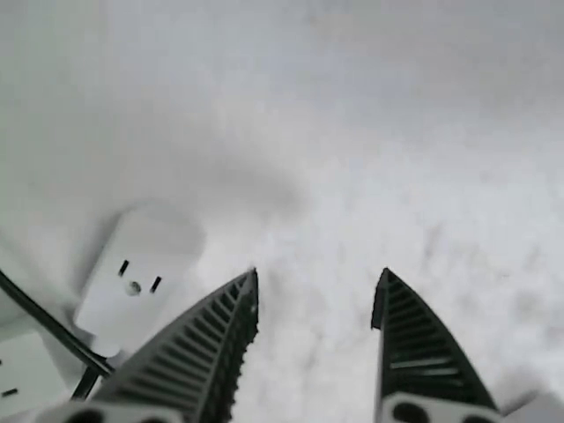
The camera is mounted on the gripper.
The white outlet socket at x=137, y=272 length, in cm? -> 5.7
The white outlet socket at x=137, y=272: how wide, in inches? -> 1.1
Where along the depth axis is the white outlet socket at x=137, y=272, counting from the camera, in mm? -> 135
